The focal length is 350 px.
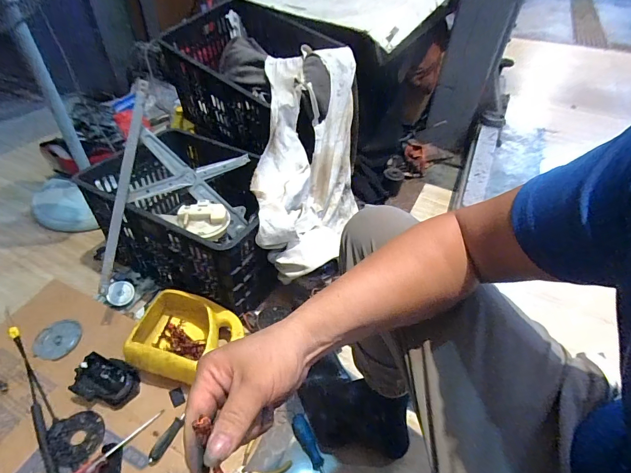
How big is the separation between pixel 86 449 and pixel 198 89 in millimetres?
961

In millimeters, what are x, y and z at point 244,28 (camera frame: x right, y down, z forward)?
(-232, -670, 1122)

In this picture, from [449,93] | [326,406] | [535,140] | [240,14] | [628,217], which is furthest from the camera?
[535,140]

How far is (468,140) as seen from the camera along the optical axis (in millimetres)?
1597

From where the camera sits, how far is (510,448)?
34.4cm

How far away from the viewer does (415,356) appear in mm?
407

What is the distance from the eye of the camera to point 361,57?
114.3 centimetres

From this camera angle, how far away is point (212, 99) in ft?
3.39

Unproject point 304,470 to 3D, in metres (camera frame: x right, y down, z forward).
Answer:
(-0.021, 0.440, 0.646)

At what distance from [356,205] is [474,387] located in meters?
0.86

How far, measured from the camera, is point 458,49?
140.8cm

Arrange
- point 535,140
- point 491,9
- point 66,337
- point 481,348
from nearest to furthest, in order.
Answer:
1. point 481,348
2. point 66,337
3. point 491,9
4. point 535,140

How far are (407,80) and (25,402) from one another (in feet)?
5.18

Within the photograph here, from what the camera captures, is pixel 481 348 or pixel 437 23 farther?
pixel 437 23

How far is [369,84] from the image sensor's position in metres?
1.29

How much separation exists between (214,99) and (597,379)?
3.442 feet

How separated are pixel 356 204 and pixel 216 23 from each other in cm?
76.1

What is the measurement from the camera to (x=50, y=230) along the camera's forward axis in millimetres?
1095

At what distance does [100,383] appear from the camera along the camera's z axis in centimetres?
68.0

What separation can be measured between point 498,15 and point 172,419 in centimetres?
166.5

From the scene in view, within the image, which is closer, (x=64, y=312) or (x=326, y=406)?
(x=326, y=406)

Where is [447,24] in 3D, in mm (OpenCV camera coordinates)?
(555, -897, 1507)

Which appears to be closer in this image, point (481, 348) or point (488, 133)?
point (481, 348)
